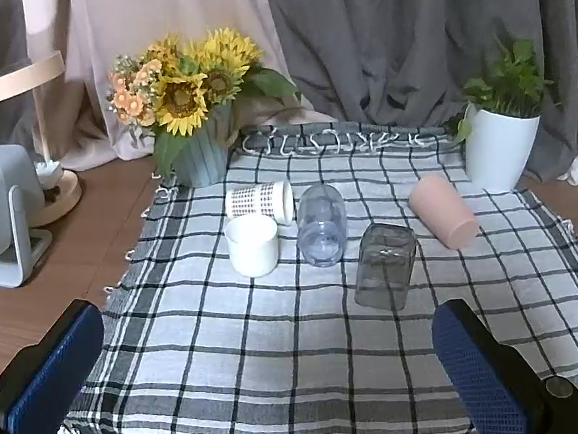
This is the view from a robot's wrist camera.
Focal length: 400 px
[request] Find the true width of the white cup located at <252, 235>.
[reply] 6.3 centimeters.
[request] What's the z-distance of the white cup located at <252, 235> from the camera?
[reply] 51.9 centimeters.
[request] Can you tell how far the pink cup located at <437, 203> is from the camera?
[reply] 54.9 centimeters.
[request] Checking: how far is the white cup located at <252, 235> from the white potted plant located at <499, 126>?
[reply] 44.1 centimeters.
